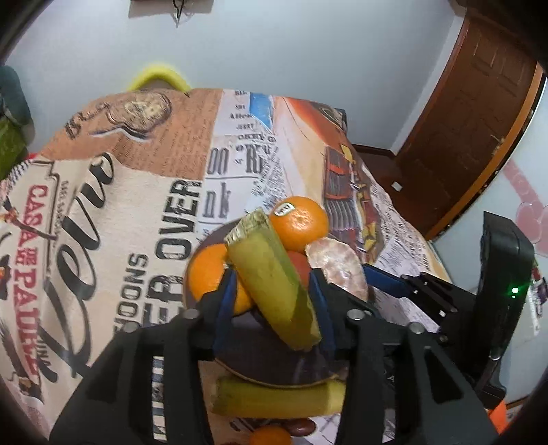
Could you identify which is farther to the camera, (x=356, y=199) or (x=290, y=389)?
(x=356, y=199)

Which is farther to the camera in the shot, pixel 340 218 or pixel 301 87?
pixel 301 87

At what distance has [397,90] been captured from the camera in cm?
128.9

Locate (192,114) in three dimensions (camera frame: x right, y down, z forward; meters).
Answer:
(-0.155, -0.201, 0.340)

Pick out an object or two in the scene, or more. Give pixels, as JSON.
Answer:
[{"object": "small orange", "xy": [271, 438]}, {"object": "small green light", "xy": [514, 290]}]

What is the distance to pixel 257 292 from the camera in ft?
0.46

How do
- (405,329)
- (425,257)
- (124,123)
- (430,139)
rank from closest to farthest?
(405,329) < (124,123) < (425,257) < (430,139)

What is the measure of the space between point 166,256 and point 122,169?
0.15 metres

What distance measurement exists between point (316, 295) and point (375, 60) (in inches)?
64.87

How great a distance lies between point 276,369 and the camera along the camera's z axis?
0.14 metres

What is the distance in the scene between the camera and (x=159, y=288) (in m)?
0.17

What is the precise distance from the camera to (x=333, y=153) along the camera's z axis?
1.181 ft

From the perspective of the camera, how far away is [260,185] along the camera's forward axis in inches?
11.58

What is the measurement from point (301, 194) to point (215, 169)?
131 mm

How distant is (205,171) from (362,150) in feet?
6.09

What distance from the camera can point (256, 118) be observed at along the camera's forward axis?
1.209 ft

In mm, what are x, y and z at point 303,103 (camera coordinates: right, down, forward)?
(68, -277, 439)

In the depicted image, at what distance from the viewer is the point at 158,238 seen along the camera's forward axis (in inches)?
8.18
